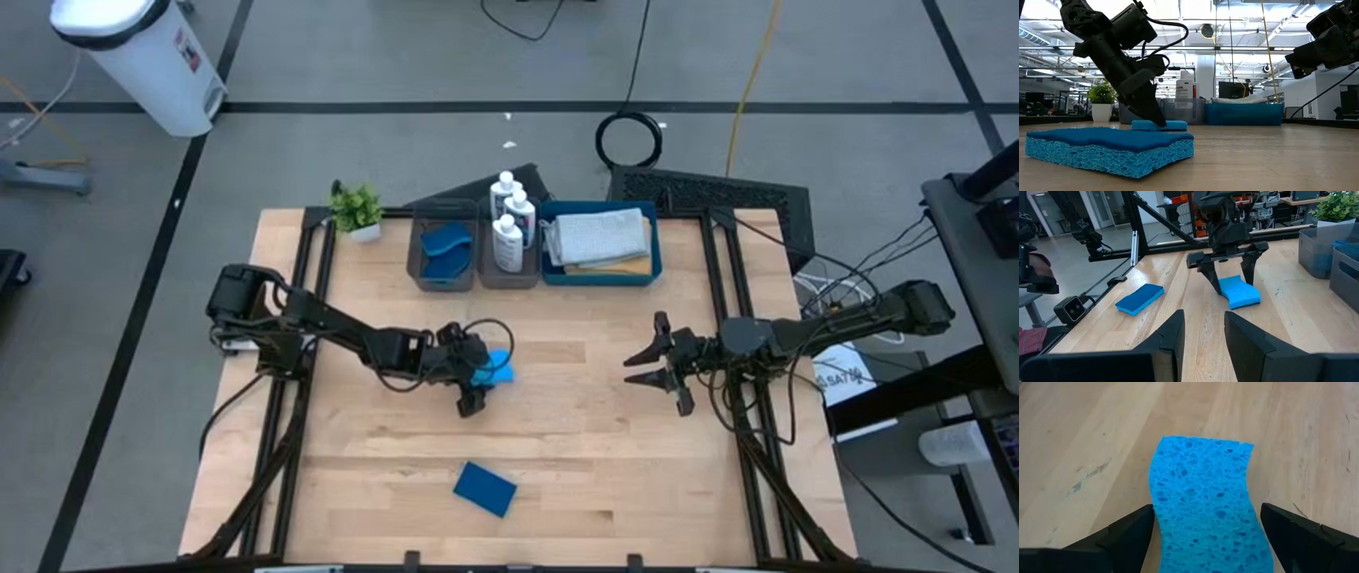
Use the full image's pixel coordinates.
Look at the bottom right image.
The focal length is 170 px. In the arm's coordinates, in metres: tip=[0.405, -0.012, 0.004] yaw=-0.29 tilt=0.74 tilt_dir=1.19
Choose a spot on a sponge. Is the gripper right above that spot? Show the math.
Sponge: at (1202, 488)
Going straight down, the gripper lands at: (1206, 509)
Offset right in the picture ≈ -0.004 m
Offset up in the picture ≈ 0.010 m
Picture right, in the arm's axes = (cos(yaw), sin(yaw)) = (cos(-0.29), sin(-0.29)) = (0.958, -0.286)
Picture up, in the arm's axes = (-sin(yaw), cos(yaw)) = (0.286, 0.958)
Move = offset right × picture right + offset up × picture up = -0.004 × (0.958, -0.286) + 0.010 × (0.286, 0.958) = (-0.001, 0.011) m
Target = tip + move = (0.405, -0.012) + (-0.001, 0.011) = (0.404, -0.001) m
Distance to move = √((-0.001)² + 0.011²) = 0.011 m
Lined up (within 0.02 m)? 0.011 < 0.02, so yes
